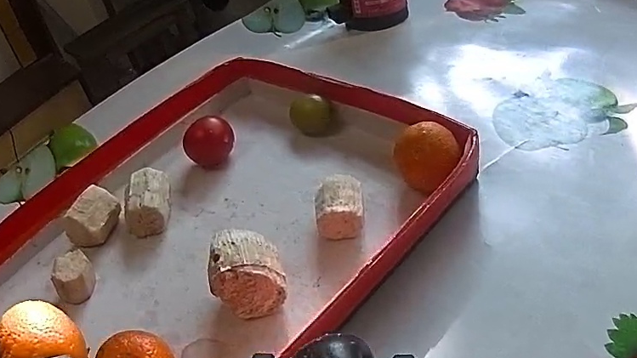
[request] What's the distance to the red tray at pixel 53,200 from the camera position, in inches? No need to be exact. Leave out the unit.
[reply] 12
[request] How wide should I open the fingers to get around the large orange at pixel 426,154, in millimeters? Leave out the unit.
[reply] 33
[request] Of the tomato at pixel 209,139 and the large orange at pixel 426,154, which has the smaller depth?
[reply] large orange
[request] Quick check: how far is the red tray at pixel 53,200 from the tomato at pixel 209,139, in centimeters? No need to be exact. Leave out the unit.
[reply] 11
